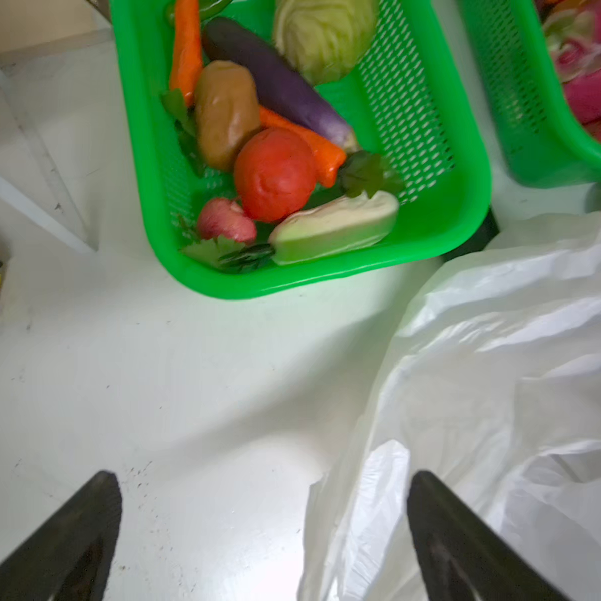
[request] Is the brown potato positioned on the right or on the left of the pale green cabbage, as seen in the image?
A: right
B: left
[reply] B: left
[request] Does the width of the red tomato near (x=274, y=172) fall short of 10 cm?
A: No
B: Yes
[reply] B: Yes
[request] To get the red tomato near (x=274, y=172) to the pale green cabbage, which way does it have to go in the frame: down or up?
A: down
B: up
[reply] B: up
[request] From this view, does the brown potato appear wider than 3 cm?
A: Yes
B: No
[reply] A: Yes
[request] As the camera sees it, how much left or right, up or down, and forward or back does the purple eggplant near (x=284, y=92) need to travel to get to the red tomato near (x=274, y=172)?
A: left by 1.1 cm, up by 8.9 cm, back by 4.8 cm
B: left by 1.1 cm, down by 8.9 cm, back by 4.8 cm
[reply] B: left by 1.1 cm, down by 8.9 cm, back by 4.8 cm
